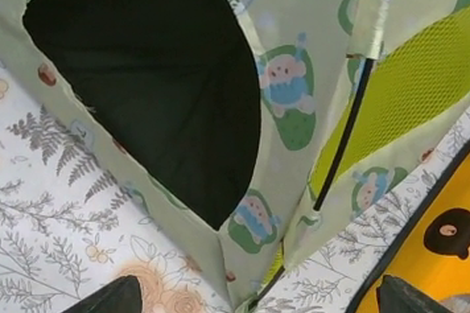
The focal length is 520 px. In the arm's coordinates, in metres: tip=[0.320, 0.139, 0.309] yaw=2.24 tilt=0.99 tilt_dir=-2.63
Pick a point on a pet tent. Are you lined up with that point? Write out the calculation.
Pet tent: pixel (238, 57)
Where the gripper would land if it went straight down: (182, 277)
Gap right in the picture ≈ 0.046 m
Gap up in the picture ≈ 0.192 m
Picture right, in the arm's axes = (cos(yaw), sin(yaw)) = (cos(2.24), sin(2.24)) = (-0.620, 0.784)
Picture up, in the arm's axes = (-sin(yaw), cos(yaw)) = (-0.784, -0.620)
Move = gap right × picture right + gap up × picture up = 0.046 × (-0.620, 0.784) + 0.192 × (-0.784, -0.620) = (-0.179, -0.083) m
New position = tip + move = (0.320, 0.139) + (-0.179, -0.083) = (0.141, 0.056) m
Distance to move = √((-0.179)² + (-0.083)²) = 0.197 m
Lined up (within 0.02 m)? 0.197 ≥ 0.02, so no
